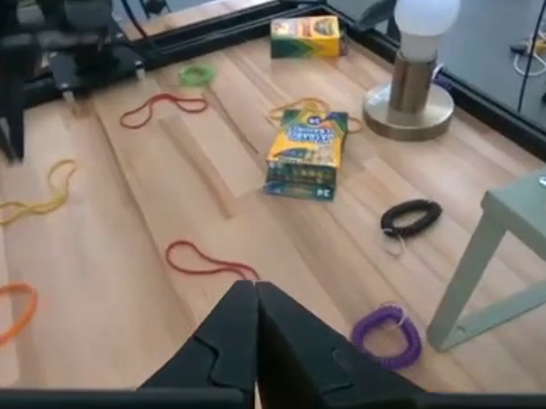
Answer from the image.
Of the two, the white ball lamp and the purple coil at (387, 314), the one nearest the camera is the purple coil.
The 3D distance between the yellow-and-green crayon box at (307, 37) and the purple coil at (387, 314) comes to 17.3 inches.
The estimated depth of the yellow-and-green crayon box at (307, 37) from the camera is 25.1 inches.
The longest visible dimension of the yellow-and-green crayon box at (307, 37) is 3.9 inches.
